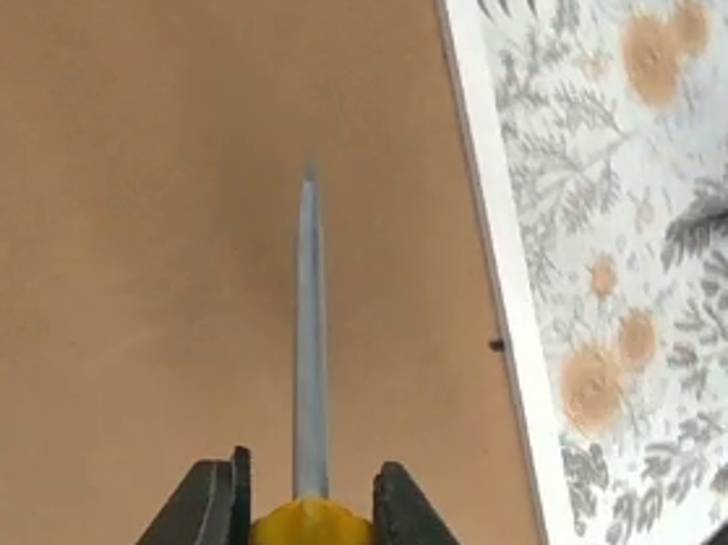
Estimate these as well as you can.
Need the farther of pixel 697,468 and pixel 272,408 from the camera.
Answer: Comparing pixel 697,468 with pixel 272,408, the object at greater depth is pixel 697,468.
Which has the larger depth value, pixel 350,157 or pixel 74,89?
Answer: Of pixel 350,157 and pixel 74,89, the more distant from the viewpoint is pixel 350,157.
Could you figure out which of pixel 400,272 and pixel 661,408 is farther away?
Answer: Of pixel 400,272 and pixel 661,408, the more distant from the viewpoint is pixel 661,408.
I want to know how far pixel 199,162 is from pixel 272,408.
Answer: Measured point to point, pixel 199,162 and pixel 272,408 are 8.9 cm apart.
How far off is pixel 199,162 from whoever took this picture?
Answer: Looking through the camera, pixel 199,162 is about 38.4 cm away.
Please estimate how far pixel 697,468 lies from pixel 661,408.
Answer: A string stretched from pixel 697,468 to pixel 661,408 would measure 4.2 cm.
